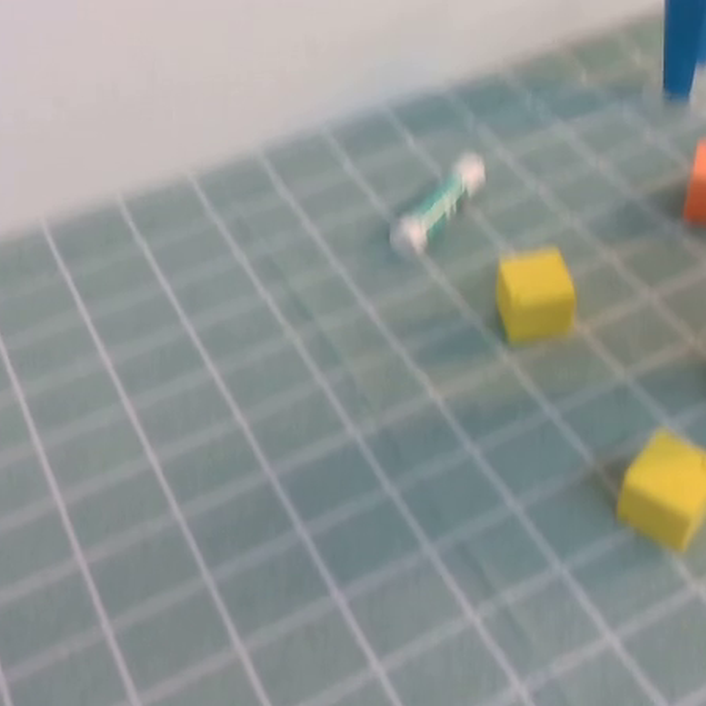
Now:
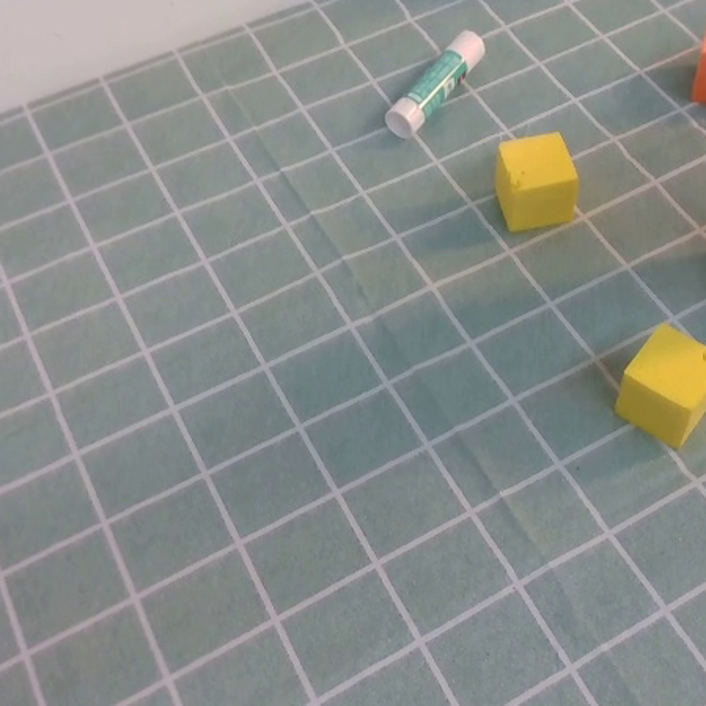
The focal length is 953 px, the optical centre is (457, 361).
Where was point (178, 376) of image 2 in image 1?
[183, 480]
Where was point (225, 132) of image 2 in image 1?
[235, 248]
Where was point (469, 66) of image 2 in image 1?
[470, 190]
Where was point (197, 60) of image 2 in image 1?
[210, 182]
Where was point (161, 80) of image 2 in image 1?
[177, 200]
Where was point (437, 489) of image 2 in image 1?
[440, 594]
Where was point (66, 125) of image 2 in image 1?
[85, 240]
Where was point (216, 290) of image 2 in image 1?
[222, 397]
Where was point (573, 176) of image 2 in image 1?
[570, 292]
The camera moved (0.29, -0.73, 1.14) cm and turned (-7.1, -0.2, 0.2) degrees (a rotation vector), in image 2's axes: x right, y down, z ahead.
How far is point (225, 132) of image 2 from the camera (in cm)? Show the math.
In image 1: (235, 248)
Lens distortion: small
Without the rotation = (235, 248) rotated by (7.1, 0.2, -0.2) degrees = (233, 127)
Disparity in x = 233 - 225 = 8 px, too small to triangulate
Depth by eye ≈ 57.9 cm
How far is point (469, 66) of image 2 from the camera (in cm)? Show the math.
In image 1: (470, 190)
Lens distortion: small
Without the rotation = (470, 190) rotated by (7.1, 0.2, -0.2) degrees = (473, 65)
Disparity in x = 473 - 469 = 4 px, too small to triangulate
Depth by eye ≈ 59.0 cm
